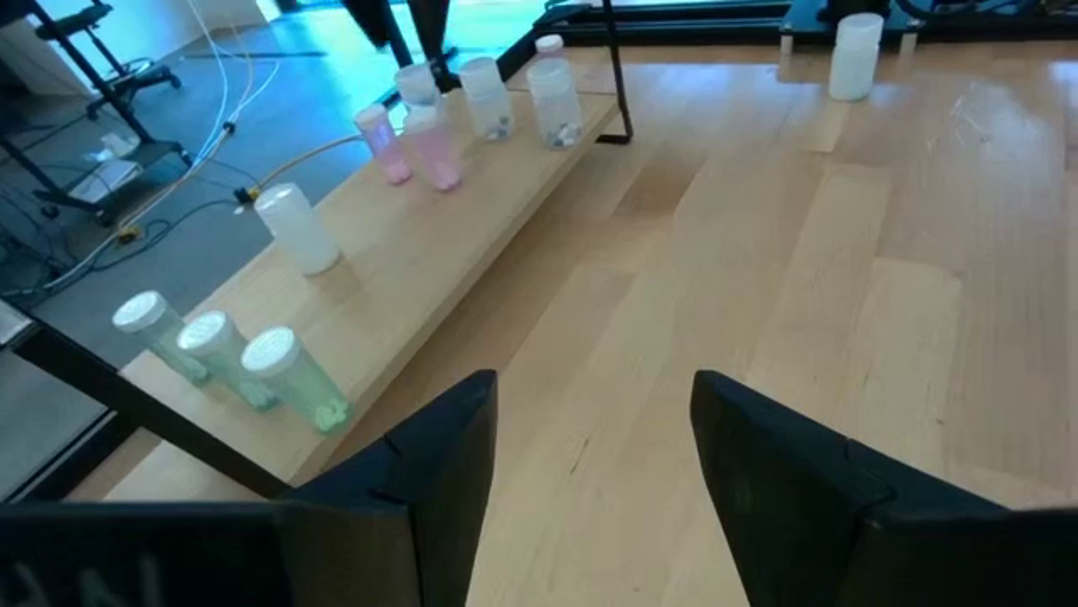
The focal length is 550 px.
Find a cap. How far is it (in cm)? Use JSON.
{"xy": [208, 331], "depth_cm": 28.4}
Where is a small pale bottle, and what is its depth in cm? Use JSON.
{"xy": [144, 317], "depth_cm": 31.1}
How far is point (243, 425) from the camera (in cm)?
31.4
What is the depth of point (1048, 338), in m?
0.28
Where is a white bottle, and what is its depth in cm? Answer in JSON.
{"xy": [859, 34], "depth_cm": 43.3}
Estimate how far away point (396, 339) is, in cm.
33.5
